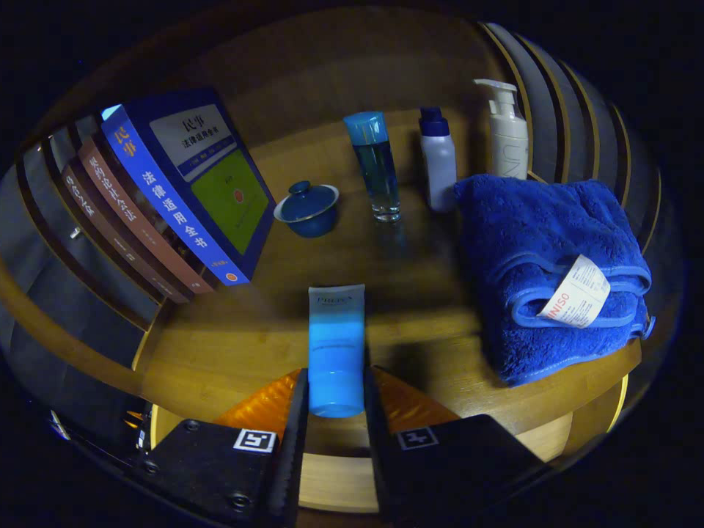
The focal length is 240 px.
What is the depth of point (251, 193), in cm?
28.3
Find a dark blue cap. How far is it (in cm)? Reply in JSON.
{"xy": [435, 127], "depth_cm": 16.7}
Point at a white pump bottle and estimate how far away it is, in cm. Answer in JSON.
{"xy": [507, 129], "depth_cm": 14.5}
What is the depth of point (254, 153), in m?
0.278
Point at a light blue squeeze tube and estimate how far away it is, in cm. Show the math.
Pixel: (336, 350)
Edges: (308, 351), (364, 351)
Size in the image = 364 − 308 = 56 px
Physical size ≈ 3.5 cm
Distance from the camera = focal length × physical size / size in the image = 240 × 3.5 / 56 = 15.0 cm
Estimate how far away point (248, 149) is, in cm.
27.2
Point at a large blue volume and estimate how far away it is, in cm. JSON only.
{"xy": [191, 183], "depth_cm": 17.8}
